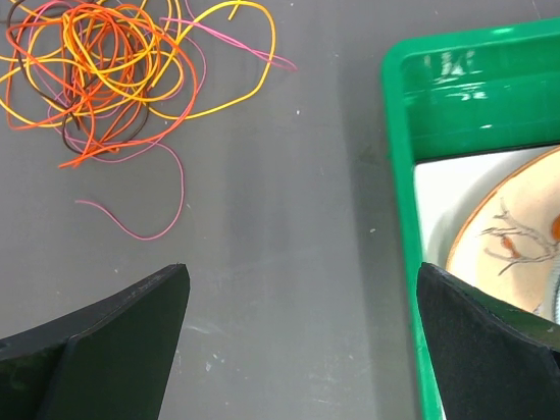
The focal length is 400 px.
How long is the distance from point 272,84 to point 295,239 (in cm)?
12.1

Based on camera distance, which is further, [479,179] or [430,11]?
[430,11]

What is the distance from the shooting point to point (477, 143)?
0.942ft

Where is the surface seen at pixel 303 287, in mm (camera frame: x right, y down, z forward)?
(18, 60, 303)

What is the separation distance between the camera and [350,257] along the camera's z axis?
0.980ft

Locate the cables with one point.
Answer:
[107,64]

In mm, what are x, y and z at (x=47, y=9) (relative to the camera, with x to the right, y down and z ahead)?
(-191, -164, 338)

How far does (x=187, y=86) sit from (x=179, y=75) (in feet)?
0.04

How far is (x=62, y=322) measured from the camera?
0.09m

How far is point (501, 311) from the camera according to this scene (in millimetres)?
92

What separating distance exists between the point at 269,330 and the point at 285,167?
0.414 feet

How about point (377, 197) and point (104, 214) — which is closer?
point (377, 197)

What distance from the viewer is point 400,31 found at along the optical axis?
0.980 ft

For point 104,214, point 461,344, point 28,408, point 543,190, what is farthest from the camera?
point 104,214

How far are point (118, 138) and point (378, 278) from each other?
233 mm

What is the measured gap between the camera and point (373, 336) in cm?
29.5

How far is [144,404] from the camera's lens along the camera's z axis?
0.362ft

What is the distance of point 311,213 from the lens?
0.30m
